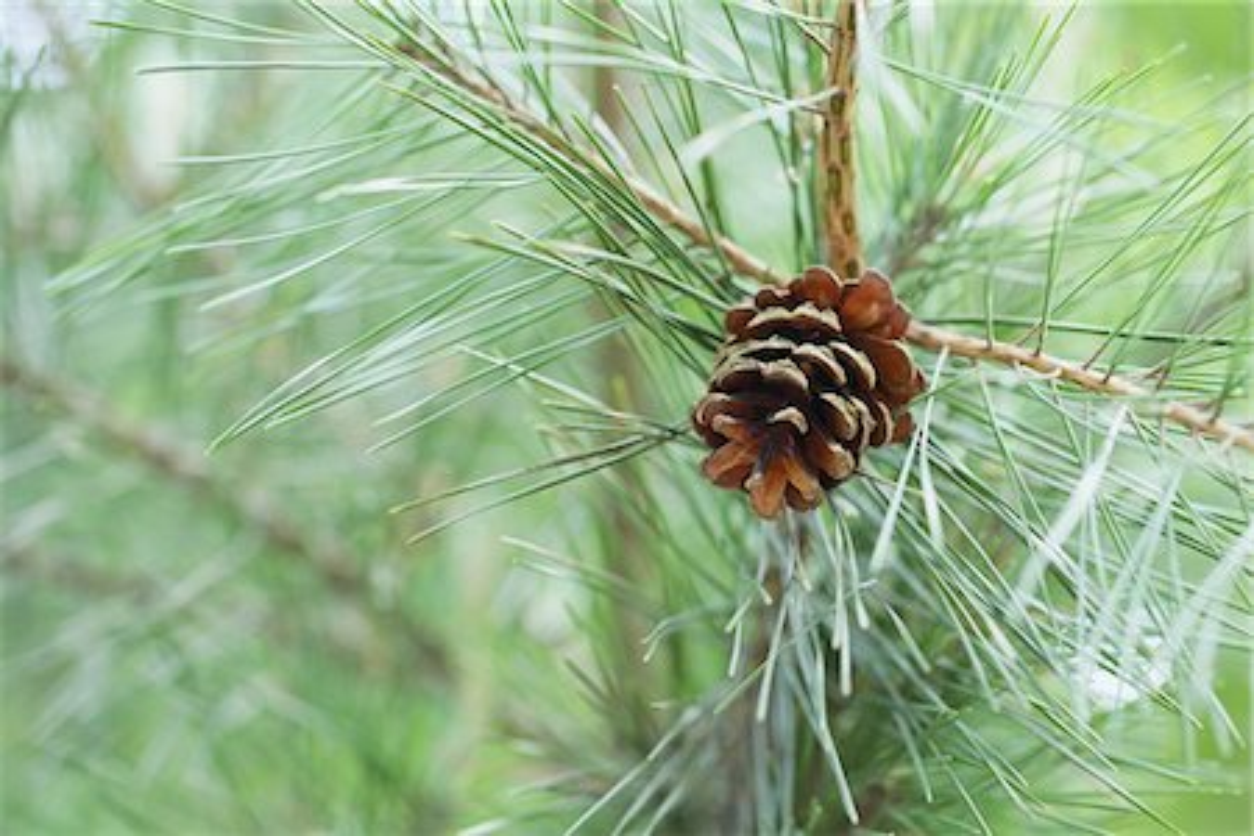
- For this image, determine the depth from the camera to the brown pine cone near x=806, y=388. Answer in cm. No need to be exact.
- 51 centimetres
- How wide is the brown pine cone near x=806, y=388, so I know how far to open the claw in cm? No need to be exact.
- 4 centimetres
